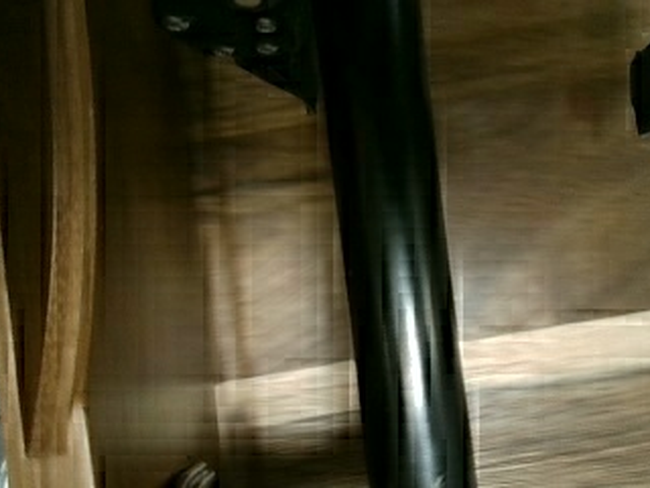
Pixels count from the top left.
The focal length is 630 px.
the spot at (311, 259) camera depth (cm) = 18.8
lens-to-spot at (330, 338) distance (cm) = 18.7
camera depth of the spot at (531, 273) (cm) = 18.8
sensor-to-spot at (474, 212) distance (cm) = 18.8
